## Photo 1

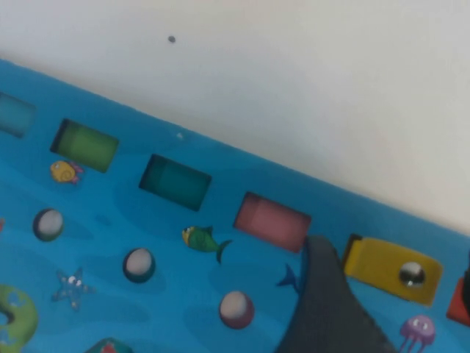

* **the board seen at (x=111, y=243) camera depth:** 0.18 m.
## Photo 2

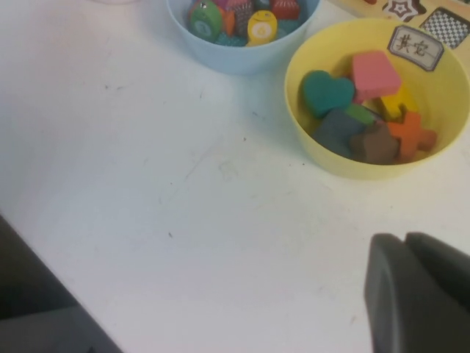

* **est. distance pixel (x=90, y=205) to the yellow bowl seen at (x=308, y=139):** 0.16 m.
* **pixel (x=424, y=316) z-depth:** 0.07 m.
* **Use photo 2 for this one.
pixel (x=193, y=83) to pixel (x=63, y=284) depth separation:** 0.06 m.
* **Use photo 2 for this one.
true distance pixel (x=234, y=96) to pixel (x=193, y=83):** 0.04 m.
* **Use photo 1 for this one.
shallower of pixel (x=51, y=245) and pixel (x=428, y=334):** Pixel (x=428, y=334).
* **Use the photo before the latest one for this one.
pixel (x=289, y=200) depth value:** 0.17 m.
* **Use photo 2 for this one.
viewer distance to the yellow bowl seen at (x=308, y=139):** 0.29 m.
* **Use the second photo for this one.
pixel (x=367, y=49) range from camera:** 0.34 m.
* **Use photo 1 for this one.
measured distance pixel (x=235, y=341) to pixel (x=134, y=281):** 0.04 m.
